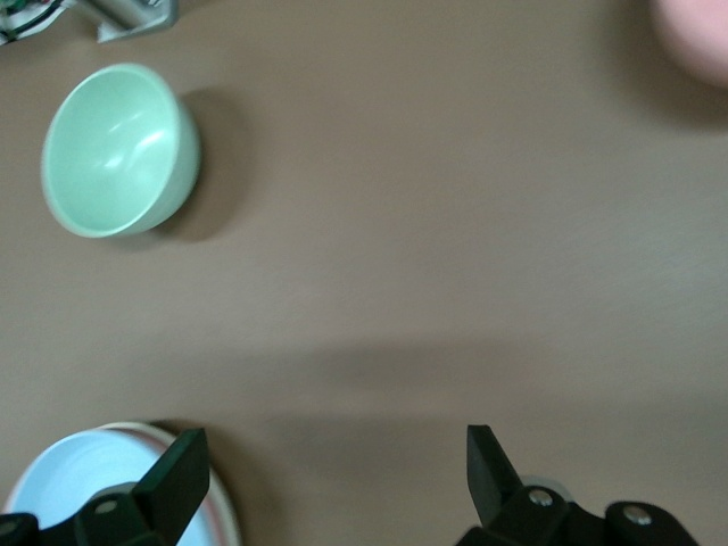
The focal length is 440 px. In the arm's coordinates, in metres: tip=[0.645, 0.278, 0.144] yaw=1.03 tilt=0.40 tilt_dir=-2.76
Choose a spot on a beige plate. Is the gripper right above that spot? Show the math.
Beige plate: pixel (138, 430)
Where the gripper would land: (415, 386)
Gap right in the image ≈ -0.206 m
Gap up in the image ≈ -0.035 m
Image right, in the arm's axes = (cos(yaw), sin(yaw)) = (cos(1.03), sin(1.03)) = (0.515, 0.857)
Image up, in the arm's axes = (-sin(yaw), cos(yaw)) = (-0.857, 0.515)
Move = gap right · image right + gap up · image up = -0.206 · (0.515, 0.857) + (-0.035) · (-0.857, 0.515) = (-0.076, -0.195) m
New position = tip + move = (0.645, 0.278) + (-0.076, -0.195) = (0.569, 0.083) m
Distance to move = √((-0.076)² + (-0.195)²) = 0.209 m
Lined up (within 0.02 m)? 0.209 ≥ 0.02, so no
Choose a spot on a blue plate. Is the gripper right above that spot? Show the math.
Blue plate: pixel (68, 487)
Where the gripper would land: (415, 386)
Gap right in the image ≈ -0.264 m
Gap up in the image ≈ -0.078 m
Image right, in the arm's axes = (cos(yaw), sin(yaw)) = (cos(1.03), sin(1.03)) = (0.515, 0.857)
Image up, in the arm's axes = (-sin(yaw), cos(yaw)) = (-0.857, 0.515)
Move = gap right · image right + gap up · image up = -0.264 · (0.515, 0.857) + (-0.078) · (-0.857, 0.515) = (-0.069, -0.266) m
New position = tip + move = (0.645, 0.278) + (-0.069, -0.266) = (0.576, 0.012) m
Distance to move = √((-0.069)² + (-0.266)²) = 0.275 m
Lined up (within 0.02 m)? 0.275 ≥ 0.02, so no
